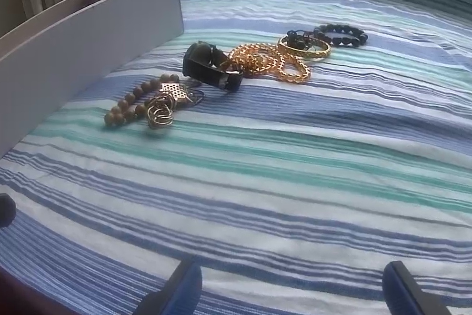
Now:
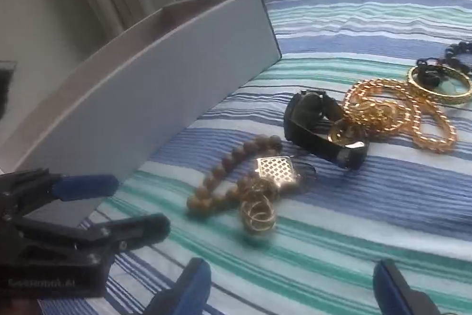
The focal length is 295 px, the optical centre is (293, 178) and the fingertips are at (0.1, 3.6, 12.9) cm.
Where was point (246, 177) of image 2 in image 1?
[151, 98]
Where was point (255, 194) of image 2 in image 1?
[158, 103]
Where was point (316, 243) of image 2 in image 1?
[202, 132]
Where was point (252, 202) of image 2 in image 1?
[155, 108]
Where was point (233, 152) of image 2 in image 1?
[142, 85]
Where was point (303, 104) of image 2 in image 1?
[198, 48]
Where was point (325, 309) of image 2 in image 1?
[207, 167]
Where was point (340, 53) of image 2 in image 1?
[231, 29]
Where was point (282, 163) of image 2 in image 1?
[179, 87]
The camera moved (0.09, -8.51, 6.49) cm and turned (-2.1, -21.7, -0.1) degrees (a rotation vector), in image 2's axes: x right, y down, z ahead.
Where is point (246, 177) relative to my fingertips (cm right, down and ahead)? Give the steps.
Match in image 1: (151, 98)
Lens distortion: too large to triangulate
Depth by eye ≈ 21.5 cm
Right of the camera = (x − centre x) × depth / focal length = (246 − 293) × 21.5 / 295 = -3.4 cm
Down from the camera = (y − centre y) × depth / focal length = (177 − 178) × 21.5 / 295 = -0.1 cm
From the fingertips = (right, down, depth) − fingertips = (-3.4, -0.1, 21.5) − (0.1, 3.6, 12.9) = (-3.5, -3.7, 8.6) cm
Would closing now pinch that exact spot? no
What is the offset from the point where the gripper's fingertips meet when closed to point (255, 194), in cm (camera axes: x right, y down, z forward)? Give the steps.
Match in image 1: (158, 103)
Lens distortion: too large to triangulate
Depth by eye ≈ 19.5 cm
Right of the camera = (x − centre x) × depth / focal length = (255 − 293) × 19.5 / 295 = -2.5 cm
Down from the camera = (y − centre y) × depth / focal length = (194 − 178) × 19.5 / 295 = 1.1 cm
From the fingertips = (right, down, depth) − fingertips = (-2.5, 1.1, 19.5) − (0.1, 3.6, 12.9) = (-2.6, -2.5, 6.6) cm
Would closing now pinch that exact spot? no
